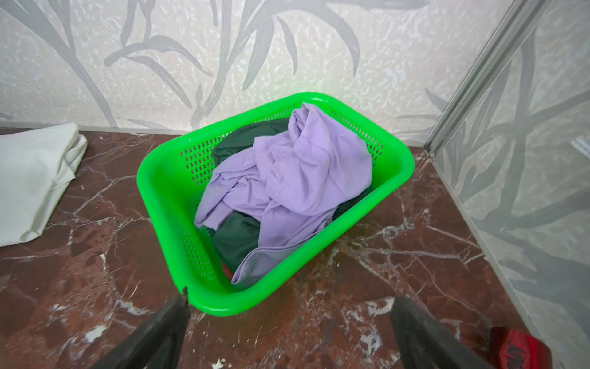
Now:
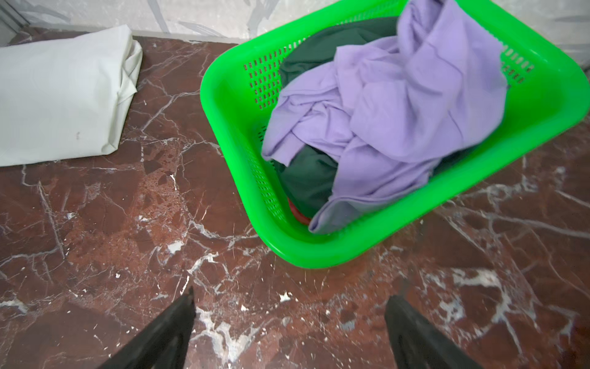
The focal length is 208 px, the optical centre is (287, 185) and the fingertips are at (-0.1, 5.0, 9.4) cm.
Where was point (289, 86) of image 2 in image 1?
[220, 166]
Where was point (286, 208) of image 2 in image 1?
[219, 270]
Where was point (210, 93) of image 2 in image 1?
[146, 175]
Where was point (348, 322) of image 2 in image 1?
out of view
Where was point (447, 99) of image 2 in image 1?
[323, 169]
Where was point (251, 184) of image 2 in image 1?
[178, 249]
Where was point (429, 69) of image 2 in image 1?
[307, 150]
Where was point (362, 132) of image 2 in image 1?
[274, 196]
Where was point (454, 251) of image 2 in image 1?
[366, 286]
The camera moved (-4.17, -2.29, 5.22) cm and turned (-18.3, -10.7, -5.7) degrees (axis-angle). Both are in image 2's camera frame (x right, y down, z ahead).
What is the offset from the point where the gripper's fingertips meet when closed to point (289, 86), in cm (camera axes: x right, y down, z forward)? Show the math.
Match in image 1: (220, 166)
Lens distortion: small
Without the rotation = (220, 166) rotated by (18.3, 10.7, 5.7) degrees = (263, 92)
Parallax in x = 263 - 289 = -26 px
Pixels from centre = 263 - 287 = -24 px
Depth = (focal length * move right - pixels from centre * move ahead) / parallax = (208 * (-4.17) - (-24) * 5.22) / (-26) = (-867.36 - (-125.28)) / (-26) = -742.08 / (-26) = 28.5 cm
Right of the camera: about 0.3 cm
Down from the camera: about -12.7 cm
From the fingertips = (right, down, depth) - fingertips = (0.3, -12.7, 28.5) - (-0.1, 5.0, 9.4) = (0.4, -17.7, 19.1) cm
Between the fingers? no
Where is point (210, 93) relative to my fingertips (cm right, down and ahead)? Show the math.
Match in image 1: (146, 175)
Lens distortion: small
Without the rotation = (146, 175) rotated by (18.3, 10.7, 5.7) degrees = (194, 97)
Parallax in x = 194 - 210 = -16 px
Pixels from centre = 194 - 287 = -93 px
Depth = (focal length * move right - pixels from centre * move ahead) / parallax = (208 * (-4.17) - (-93) * 5.22) / (-16) = (-867.36 - (-485.46)) / (-16) = -381.9 / (-16) = 23.9 cm
Right of the camera: about -8.9 cm
Down from the camera: about -9.9 cm
From the fingertips = (right, down, depth) - fingertips = (-8.9, -9.9, 23.9) - (-0.1, 5.0, 9.4) = (-8.8, -14.9, 14.5) cm
Between the fingers? no
